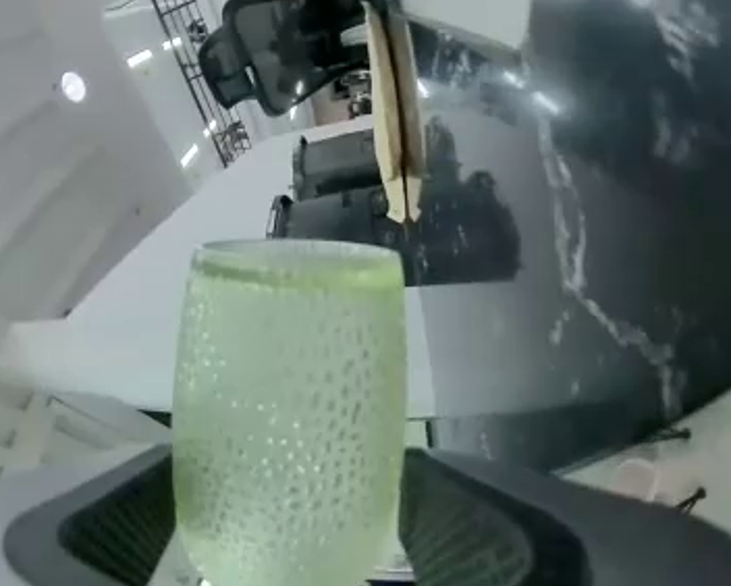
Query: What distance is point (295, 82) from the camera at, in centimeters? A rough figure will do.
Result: Approx. 108 cm
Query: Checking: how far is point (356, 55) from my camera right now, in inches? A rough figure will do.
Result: Approx. 43 in
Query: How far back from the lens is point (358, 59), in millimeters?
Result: Approx. 1106 mm
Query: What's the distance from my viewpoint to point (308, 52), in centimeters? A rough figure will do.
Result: Approx. 100 cm
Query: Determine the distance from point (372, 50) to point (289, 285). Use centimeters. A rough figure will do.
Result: Approx. 37 cm
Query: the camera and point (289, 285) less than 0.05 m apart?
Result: No
